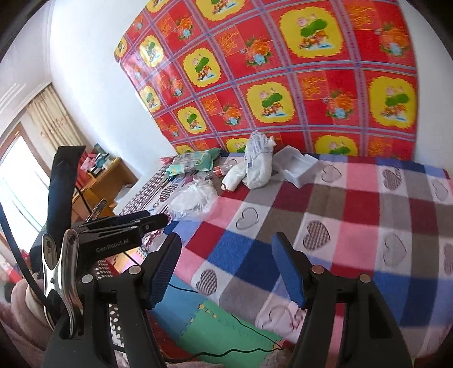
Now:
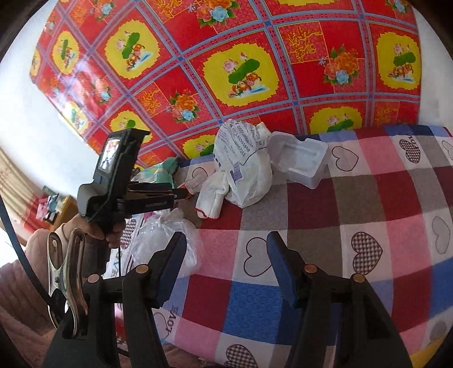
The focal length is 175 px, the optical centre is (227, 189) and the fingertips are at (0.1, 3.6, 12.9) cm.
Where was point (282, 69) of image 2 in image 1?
[296, 103]
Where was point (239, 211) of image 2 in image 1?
[247, 190]
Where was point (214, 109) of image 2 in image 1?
[251, 121]
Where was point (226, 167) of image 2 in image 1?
[248, 161]
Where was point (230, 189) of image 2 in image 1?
[245, 175]
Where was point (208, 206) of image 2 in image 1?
[229, 182]
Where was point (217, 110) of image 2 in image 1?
[253, 122]
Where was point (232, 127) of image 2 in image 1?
[254, 135]
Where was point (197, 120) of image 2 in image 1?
[239, 126]
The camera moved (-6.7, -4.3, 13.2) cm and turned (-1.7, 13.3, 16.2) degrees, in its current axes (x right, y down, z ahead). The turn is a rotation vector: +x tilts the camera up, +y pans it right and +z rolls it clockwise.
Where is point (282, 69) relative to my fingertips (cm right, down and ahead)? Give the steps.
Same point in image 1: (296, 103)
Lens distortion: large, but it has little effect on this depth
Corrected for the turn = (296, 103) rotated by (1.7, -13.3, -16.2) degrees = (227, 91)
Shift in x = 227 - 282 = -55 px
Pixels from centre = 227 - 227 = 0 px
Depth = (focal length * move right - pixels from centre * move ahead) / shift = (175 * (-6.7) - 0 * 13.2) / (-55) = (-1172.5 - 0) / (-55) = -1172.5 / (-55) = 21.3 cm
Right of the camera ≈ 8.5 cm
Down from the camera ≈ -18.5 cm
From the fingertips = (right, down, depth) - fingertips = (8.5, -18.5, 21.3) - (0.1, 3.6, 12.9) = (8.4, -22.1, 8.4) cm
Would closing now pinch that exact spot? no
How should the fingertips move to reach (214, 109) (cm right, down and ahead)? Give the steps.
Same point in image 1: (251, 121)
Lens distortion: small
Corrected for the turn = (251, 121) rotated by (1.7, -13.3, -16.2) degrees = (190, 116)
Shift in x = 190 - 214 = -24 px
Pixels from centre = 190 - 227 = -37 px
Depth = (focal length * move right - pixels from centre * move ahead) / shift = (175 * (-6.7) - (-37) * 13.2) / (-24) = (-1172.5 - (-488.4)) / (-24) = -684.1 / (-24) = 28.5 cm
Right of the camera ≈ -2.2 cm
Down from the camera ≈ -14.1 cm
From the fingertips = (right, down, depth) - fingertips = (-2.2, -14.1, 28.5) - (0.1, 3.6, 12.9) = (-2.3, -17.7, 15.6) cm
Would closing now pinch that exact spot? no
